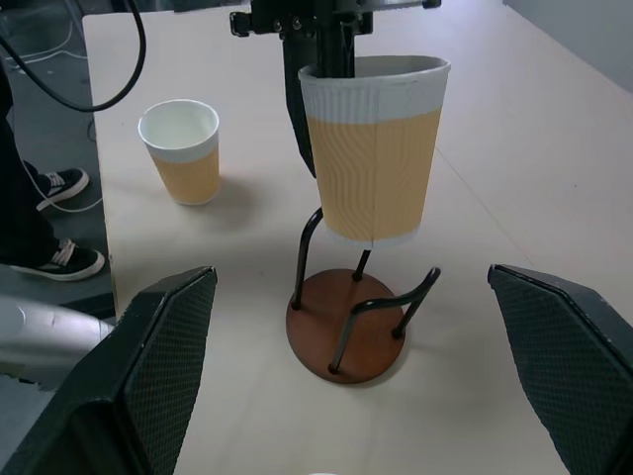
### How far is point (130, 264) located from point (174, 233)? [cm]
5.0 centimetres.

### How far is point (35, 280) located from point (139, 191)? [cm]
97.1 centimetres.

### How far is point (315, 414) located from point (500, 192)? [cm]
32.5 centimetres.

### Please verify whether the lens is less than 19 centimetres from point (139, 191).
No.

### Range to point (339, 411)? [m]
0.294 metres.

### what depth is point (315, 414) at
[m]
0.291 metres.

